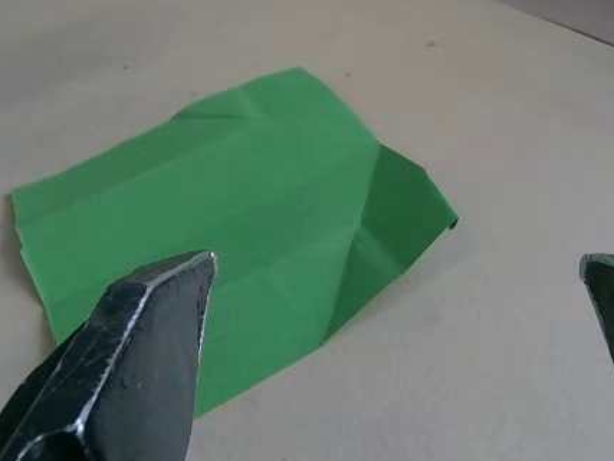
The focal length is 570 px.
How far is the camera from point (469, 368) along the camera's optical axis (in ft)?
0.570

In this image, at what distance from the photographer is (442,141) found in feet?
0.786

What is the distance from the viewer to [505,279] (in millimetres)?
192

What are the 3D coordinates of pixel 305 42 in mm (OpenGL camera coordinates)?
(-1, 103, -304)

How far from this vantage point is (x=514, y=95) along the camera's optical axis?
25.2 centimetres

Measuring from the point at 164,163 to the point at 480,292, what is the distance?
0.482 ft

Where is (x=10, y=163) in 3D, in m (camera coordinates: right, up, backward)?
(-0.132, 0.031, -0.264)

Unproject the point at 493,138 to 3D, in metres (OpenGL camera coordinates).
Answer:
(0.081, 0.040, -0.236)

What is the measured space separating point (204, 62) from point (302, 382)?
19.2cm

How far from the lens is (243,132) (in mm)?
261

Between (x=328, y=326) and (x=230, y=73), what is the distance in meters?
0.159

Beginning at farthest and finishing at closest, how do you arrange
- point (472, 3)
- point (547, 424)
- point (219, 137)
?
point (472, 3)
point (219, 137)
point (547, 424)

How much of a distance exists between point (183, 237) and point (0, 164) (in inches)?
4.03

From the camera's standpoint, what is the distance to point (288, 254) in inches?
8.39

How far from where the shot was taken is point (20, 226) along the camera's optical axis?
0.237m

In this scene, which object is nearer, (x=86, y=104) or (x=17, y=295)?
(x=17, y=295)

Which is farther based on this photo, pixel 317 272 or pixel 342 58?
pixel 342 58

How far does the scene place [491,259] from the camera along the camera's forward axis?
0.198 m

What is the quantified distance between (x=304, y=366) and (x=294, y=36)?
19.7 cm

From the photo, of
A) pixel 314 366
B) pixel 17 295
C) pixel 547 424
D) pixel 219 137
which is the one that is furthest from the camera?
pixel 219 137

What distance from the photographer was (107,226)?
232 mm

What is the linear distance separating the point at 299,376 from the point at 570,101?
17.4cm
